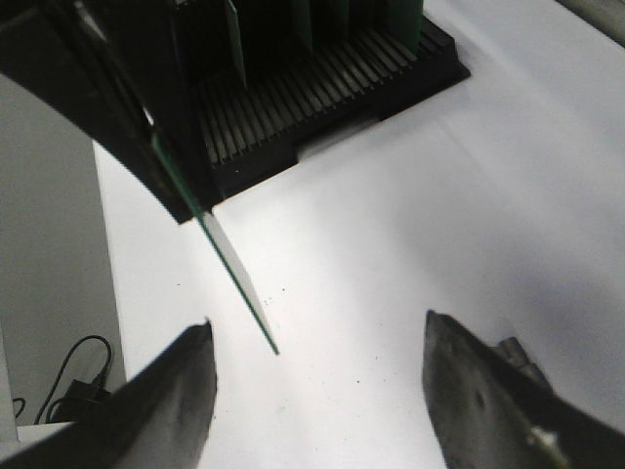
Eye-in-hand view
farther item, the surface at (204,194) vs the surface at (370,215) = the surface at (370,215)
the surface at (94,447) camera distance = 7 cm
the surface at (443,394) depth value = 10 cm
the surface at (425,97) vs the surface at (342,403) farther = the surface at (425,97)
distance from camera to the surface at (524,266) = 33 cm
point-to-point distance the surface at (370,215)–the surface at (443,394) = 29 cm
